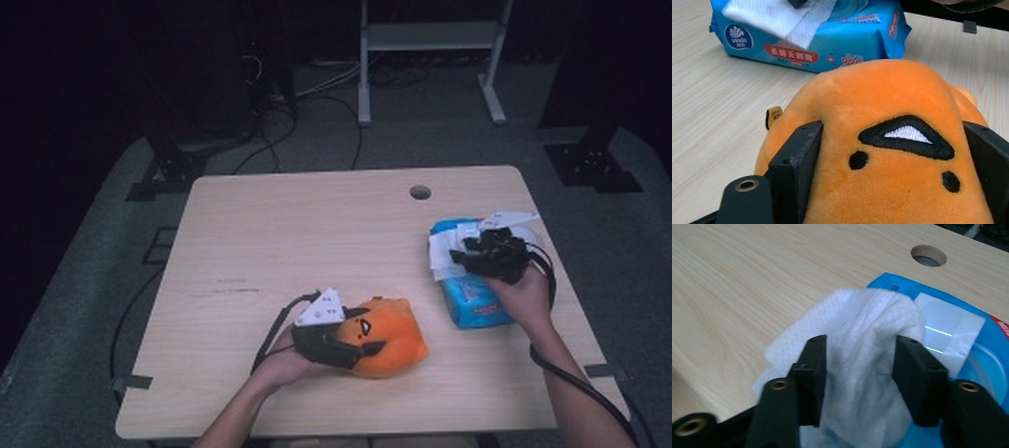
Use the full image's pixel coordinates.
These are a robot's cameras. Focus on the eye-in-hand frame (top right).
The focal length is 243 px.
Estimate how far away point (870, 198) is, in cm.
7.0
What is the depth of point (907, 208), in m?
0.067
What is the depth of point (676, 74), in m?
0.259
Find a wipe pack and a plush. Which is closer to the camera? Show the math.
Wipe pack: pixel (856, 39), depth: about 23.2 cm
Plush: pixel (895, 173), depth: about 7.4 cm
Compare the depths: 7.4 < 23.2
Answer: plush
